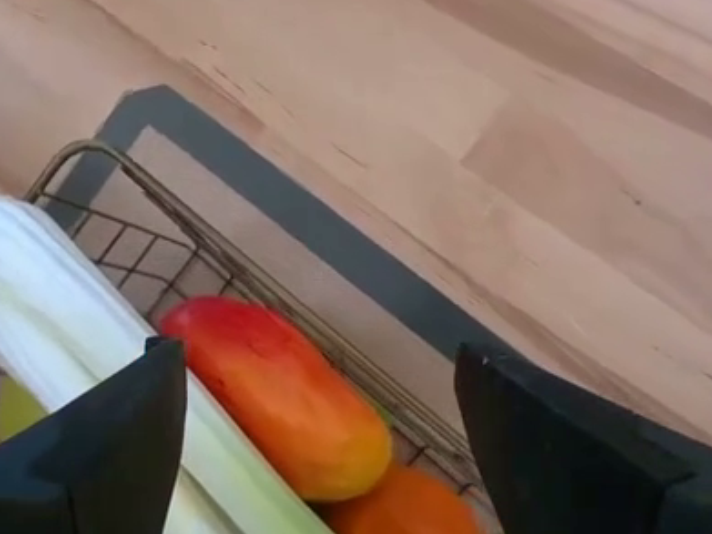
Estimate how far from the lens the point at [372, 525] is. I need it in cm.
25.4cm
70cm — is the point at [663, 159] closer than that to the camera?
Yep
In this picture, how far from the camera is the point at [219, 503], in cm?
19.0cm
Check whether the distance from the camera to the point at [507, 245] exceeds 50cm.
Nope
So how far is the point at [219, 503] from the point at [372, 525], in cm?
8.8cm
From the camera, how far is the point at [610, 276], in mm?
319mm
